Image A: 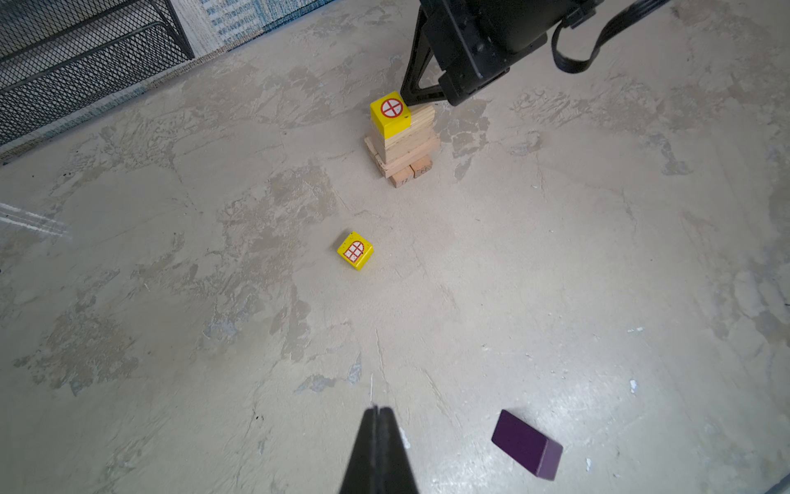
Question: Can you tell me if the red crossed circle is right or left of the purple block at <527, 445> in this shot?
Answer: left

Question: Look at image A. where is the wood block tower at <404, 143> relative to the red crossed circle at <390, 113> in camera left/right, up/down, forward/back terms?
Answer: 0.016 m to the right / 0.014 m down / 0.037 m forward

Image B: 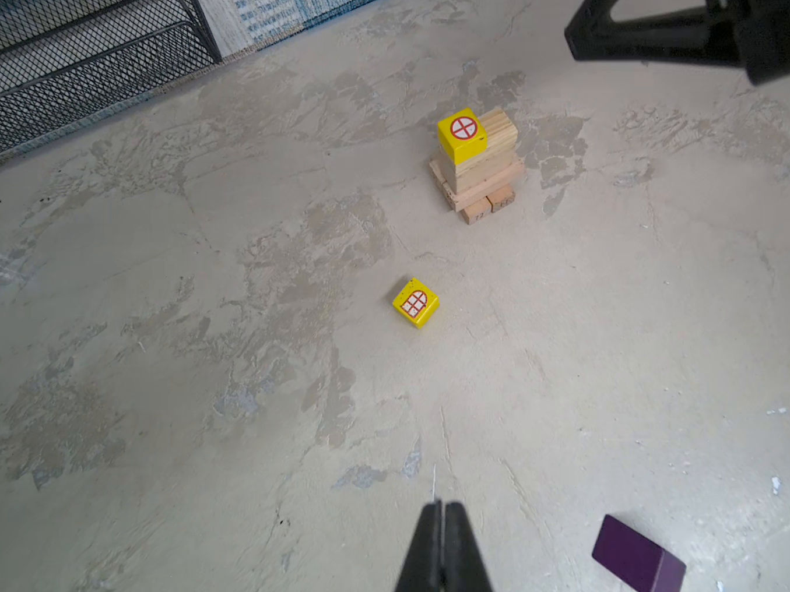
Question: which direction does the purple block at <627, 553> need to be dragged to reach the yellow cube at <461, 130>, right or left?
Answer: left

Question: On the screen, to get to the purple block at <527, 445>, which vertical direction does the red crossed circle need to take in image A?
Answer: down

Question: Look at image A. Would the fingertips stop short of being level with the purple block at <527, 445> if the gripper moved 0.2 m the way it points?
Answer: no

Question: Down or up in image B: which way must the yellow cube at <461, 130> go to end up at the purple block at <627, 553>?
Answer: down

